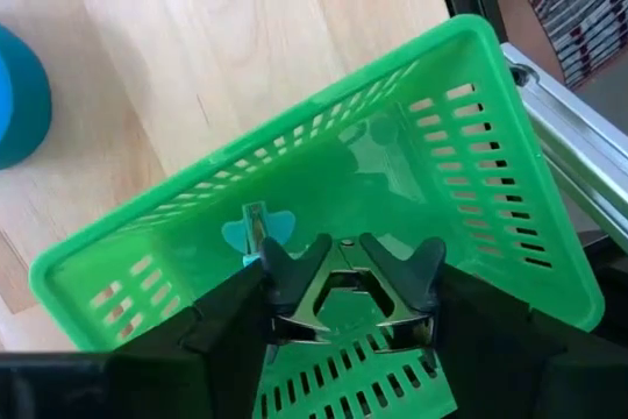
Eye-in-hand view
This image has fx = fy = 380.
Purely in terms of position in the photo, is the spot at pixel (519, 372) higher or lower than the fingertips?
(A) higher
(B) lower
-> (B)
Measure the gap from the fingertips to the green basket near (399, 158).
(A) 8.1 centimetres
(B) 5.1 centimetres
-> (A)
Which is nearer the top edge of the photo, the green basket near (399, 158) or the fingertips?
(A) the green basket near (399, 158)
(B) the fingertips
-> (A)
